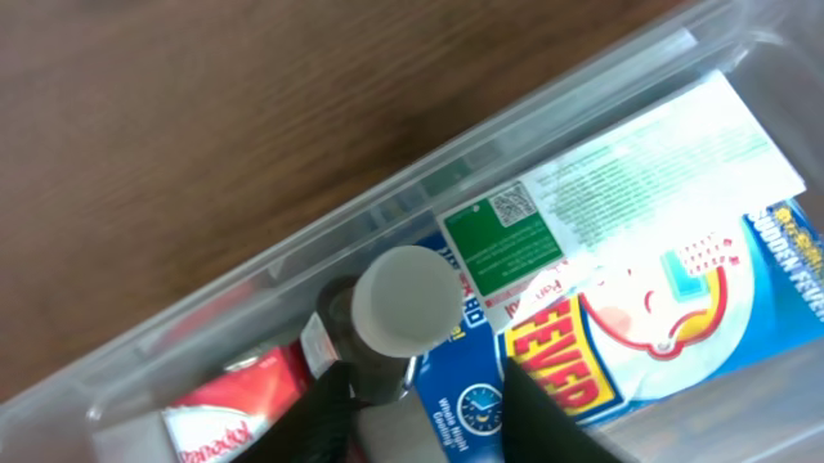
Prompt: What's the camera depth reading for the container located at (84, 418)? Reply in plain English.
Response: 16.4 centimeters.

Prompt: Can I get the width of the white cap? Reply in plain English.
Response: About 3.2 centimeters across.

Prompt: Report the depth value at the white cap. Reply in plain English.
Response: It's roughly 12.1 centimeters from the lens.

